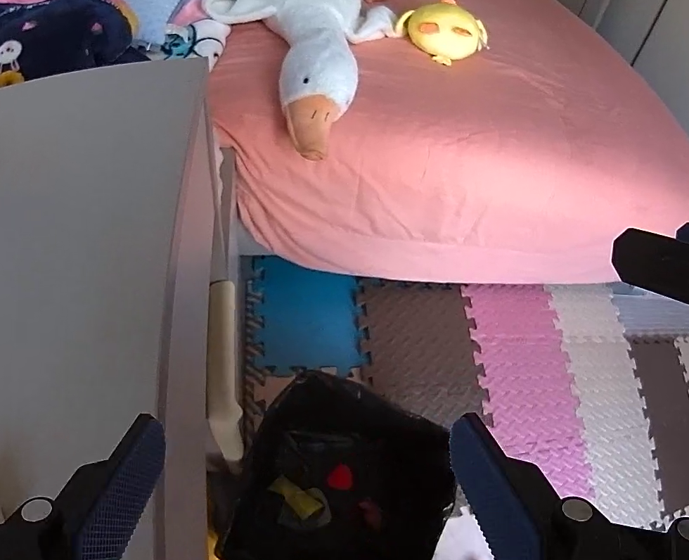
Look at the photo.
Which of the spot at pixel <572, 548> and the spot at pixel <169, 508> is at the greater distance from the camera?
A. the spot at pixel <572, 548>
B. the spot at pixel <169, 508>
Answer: B
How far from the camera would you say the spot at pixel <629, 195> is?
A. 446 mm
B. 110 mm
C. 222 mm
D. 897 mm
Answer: D
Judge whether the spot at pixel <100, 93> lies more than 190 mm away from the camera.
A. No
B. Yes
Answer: B
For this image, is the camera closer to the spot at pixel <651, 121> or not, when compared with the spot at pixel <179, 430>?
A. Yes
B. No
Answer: B
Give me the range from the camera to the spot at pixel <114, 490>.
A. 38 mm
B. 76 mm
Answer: B
